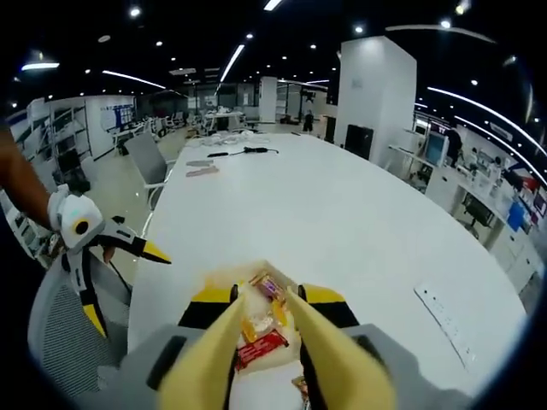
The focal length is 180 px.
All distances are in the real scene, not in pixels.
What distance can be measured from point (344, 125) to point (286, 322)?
3261 millimetres

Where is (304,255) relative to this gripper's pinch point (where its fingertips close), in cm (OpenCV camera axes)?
(6.4, 5.2, 25.5)

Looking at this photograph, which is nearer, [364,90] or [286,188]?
[286,188]

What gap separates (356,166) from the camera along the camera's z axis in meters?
0.94

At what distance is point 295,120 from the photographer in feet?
17.70

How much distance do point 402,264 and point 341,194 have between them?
352 mm

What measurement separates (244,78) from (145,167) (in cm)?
579.1

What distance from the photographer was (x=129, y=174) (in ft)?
9.53

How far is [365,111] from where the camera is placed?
7.424 feet

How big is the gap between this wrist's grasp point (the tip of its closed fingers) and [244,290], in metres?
0.19

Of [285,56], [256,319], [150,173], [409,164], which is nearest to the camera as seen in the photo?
[256,319]

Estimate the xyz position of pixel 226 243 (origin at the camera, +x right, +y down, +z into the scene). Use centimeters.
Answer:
(-10.3, 8.5, 40.3)

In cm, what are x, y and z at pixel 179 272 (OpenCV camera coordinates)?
(-18.6, 13.5, 31.9)

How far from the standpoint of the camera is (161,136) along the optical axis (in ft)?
16.52

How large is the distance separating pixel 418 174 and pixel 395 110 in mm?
1220

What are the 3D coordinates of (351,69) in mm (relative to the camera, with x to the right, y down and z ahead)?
(1394, -2371, 2190)

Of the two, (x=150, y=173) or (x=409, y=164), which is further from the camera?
(x=409, y=164)

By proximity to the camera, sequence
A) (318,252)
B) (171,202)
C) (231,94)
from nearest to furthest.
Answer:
(318,252), (171,202), (231,94)

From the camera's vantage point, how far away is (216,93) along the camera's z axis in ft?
17.39

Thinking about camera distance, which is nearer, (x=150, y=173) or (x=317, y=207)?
(x=317, y=207)

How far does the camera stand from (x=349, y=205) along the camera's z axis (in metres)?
0.57

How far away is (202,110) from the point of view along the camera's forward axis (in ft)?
17.90

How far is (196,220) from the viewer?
0.47 m

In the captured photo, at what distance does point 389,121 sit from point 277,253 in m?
2.85

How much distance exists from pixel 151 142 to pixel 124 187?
6.543 ft

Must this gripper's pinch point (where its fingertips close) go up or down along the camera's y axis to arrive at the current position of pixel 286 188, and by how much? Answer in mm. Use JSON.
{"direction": "up", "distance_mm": 124}

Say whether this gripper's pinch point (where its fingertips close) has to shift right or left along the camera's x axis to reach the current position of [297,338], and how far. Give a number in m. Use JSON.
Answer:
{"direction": "right", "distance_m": 0.030}
